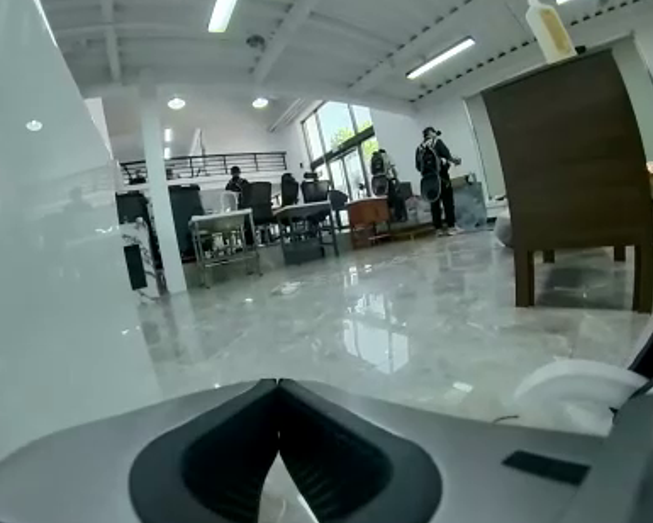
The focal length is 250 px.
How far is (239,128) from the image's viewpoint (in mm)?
5113

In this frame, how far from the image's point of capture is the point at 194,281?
2866 mm

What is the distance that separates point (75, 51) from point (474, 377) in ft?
13.448

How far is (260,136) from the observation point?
5.322 meters

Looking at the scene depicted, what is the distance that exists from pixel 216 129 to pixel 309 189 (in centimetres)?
280.2

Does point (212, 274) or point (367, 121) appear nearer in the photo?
point (212, 274)

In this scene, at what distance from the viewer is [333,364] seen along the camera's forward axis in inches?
28.25

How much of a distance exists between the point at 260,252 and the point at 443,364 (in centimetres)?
305.7

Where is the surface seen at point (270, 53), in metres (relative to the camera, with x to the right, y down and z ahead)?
(-0.606, -2.682, 2.679)

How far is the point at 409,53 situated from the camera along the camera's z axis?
3321 mm

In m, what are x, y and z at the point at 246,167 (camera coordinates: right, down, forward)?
(-1.731, -2.124, 5.305)

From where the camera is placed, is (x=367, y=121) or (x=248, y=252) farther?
(x=367, y=121)

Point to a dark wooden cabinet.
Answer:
(582, 182)

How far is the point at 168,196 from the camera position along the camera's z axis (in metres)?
2.564

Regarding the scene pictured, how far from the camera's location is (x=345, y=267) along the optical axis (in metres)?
2.553

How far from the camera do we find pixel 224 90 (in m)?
3.056

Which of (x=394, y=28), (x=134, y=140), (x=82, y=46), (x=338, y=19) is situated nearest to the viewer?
(x=82, y=46)

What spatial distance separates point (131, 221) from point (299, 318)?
8.776ft
